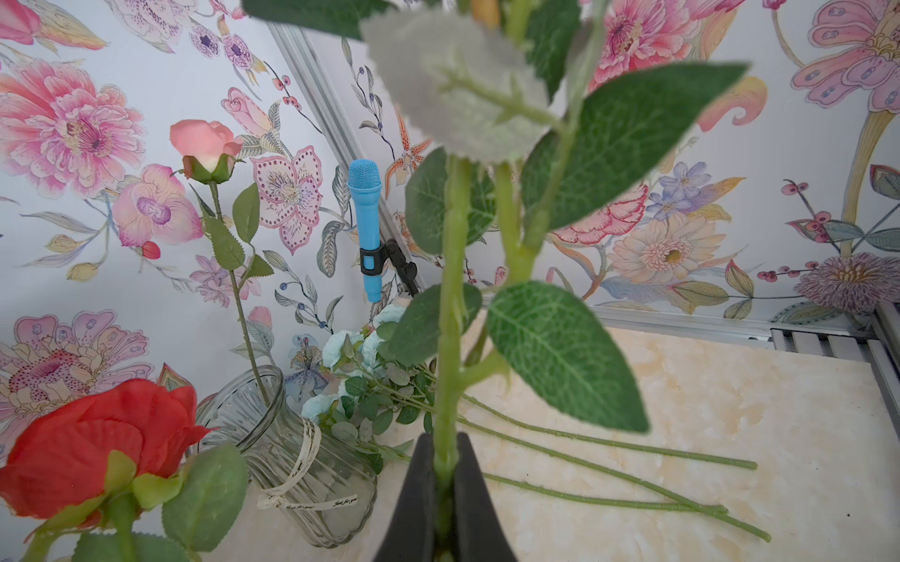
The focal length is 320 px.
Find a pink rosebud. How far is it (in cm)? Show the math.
Pixel: (201, 139)
Edge pixels: (194, 157), (215, 121)
Apparent span = √((215 − 194)² + (157 − 121)²) = 42 px
Physical span ≈ 4.1 cm
Distance from the camera = focal length × physical span / apparent span = 320 × 4.1 / 42 = 31.2 cm
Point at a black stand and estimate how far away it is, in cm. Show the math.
Pixel: (389, 250)
Edge pixels: (360, 248), (417, 273)
Apparent span = √((417 − 360)² + (273 − 248)²) = 62 px
Physical span ≈ 9.9 cm
Distance from the camera = focal length × physical span / apparent span = 320 × 9.9 / 62 = 51.1 cm
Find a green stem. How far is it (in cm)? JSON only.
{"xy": [213, 188], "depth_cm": 34.0}
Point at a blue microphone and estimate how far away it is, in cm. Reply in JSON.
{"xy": [363, 180], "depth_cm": 44.6}
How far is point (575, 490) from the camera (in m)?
0.342
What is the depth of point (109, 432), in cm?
16.9
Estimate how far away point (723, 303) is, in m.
0.463
